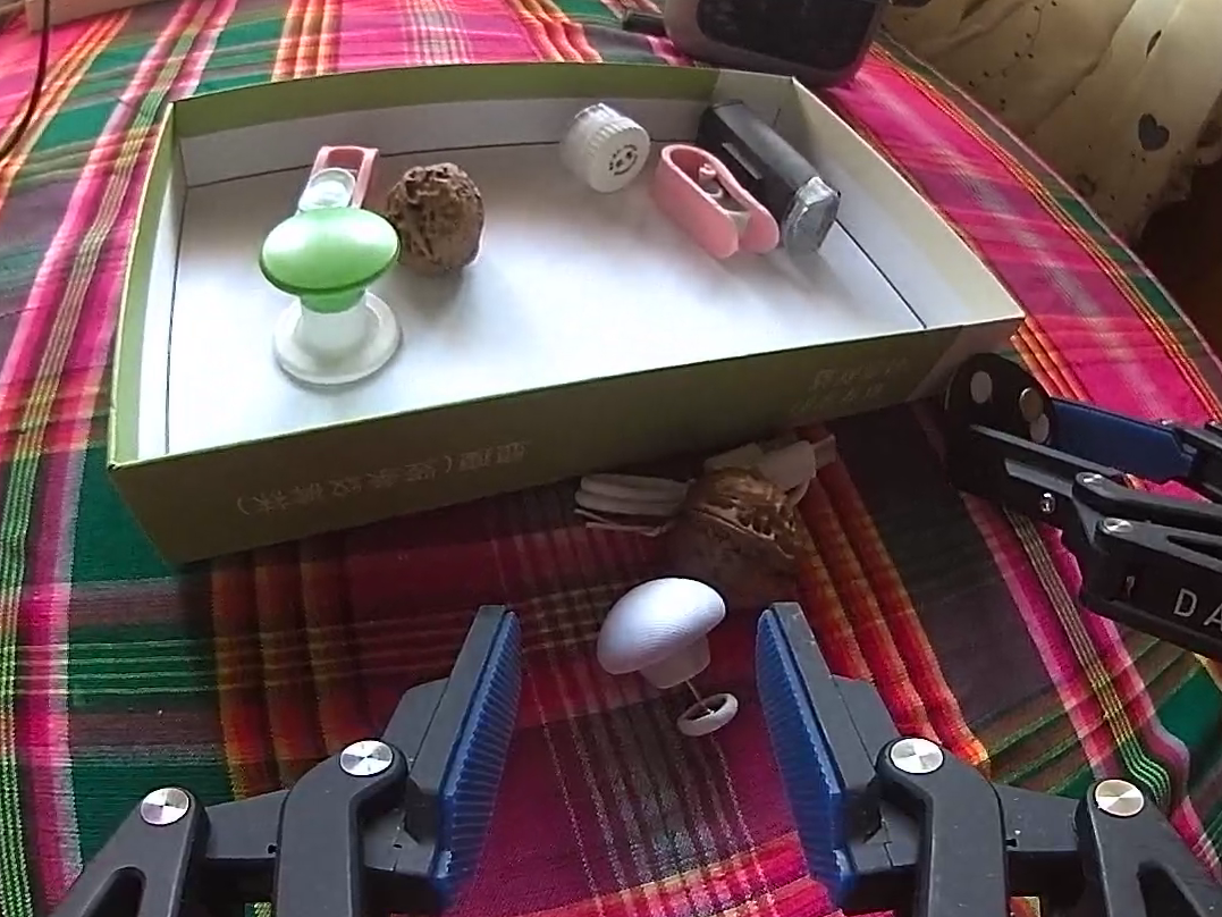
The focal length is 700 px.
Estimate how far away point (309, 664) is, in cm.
12.3
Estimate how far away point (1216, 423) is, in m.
0.177
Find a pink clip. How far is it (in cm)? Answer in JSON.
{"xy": [702, 198], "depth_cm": 21.6}
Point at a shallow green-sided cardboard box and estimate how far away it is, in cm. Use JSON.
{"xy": [298, 479], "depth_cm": 11.8}
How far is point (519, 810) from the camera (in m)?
0.116
